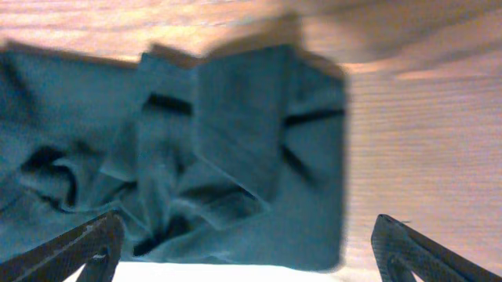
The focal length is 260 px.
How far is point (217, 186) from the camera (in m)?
0.198
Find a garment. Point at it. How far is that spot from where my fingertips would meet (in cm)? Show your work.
Where the fingertips would meet: at (248, 233), depth ≈ 9.5 cm
Garment: at (198, 148), depth ≈ 18.3 cm
Ahead = object depth - fingertip depth = 18.3 - 9.5 = 8.8 cm
Right of the fingertips ≈ -3.6 cm
Down from the fingertips ≈ -2.9 cm
Straight-line distance = √(ahead² + right² + down²) = √(8.8² + (-3.6)² + (-2.9)²) = 9.9 cm
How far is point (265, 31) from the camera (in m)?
0.188
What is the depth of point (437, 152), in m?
0.191
